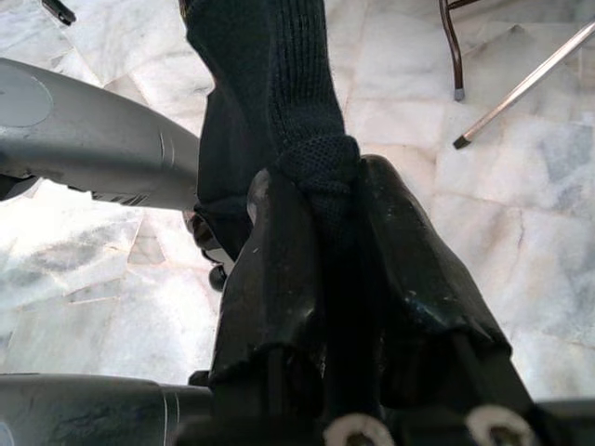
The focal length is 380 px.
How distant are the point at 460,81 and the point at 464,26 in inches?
10.07

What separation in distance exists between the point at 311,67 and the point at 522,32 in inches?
50.25

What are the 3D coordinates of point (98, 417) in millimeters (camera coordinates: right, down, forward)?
(-128, 128, 239)

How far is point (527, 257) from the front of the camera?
84.0 centimetres

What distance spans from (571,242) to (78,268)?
1199 mm

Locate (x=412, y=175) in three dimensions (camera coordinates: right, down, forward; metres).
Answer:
(0.285, -0.108, 0.942)

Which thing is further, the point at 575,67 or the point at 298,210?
the point at 575,67

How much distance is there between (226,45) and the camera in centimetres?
9.9

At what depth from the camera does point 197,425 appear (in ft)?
0.202

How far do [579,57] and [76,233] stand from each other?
4.761 ft

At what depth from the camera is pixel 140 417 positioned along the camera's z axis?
0.259 meters

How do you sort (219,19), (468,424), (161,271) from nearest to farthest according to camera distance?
(468,424) < (219,19) < (161,271)

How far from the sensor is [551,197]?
886mm

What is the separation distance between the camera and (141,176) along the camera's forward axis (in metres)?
0.333

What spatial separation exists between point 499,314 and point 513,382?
0.850 m

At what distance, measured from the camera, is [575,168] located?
2.974 feet

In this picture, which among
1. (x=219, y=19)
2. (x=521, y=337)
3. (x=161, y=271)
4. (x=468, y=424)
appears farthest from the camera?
(x=161, y=271)

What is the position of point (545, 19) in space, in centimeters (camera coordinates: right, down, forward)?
(71.2, -57.5, 108.2)

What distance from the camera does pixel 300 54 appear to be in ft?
0.267

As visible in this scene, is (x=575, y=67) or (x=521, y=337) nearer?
(x=521, y=337)

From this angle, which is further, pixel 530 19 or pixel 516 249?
pixel 530 19

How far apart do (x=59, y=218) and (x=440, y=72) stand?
1139 mm

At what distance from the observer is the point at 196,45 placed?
0.356 ft
